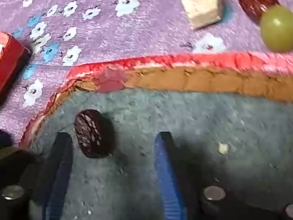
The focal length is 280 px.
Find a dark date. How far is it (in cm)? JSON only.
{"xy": [93, 133], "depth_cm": 14.5}
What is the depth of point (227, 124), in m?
0.123
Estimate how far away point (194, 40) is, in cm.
17.1
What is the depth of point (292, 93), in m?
0.111
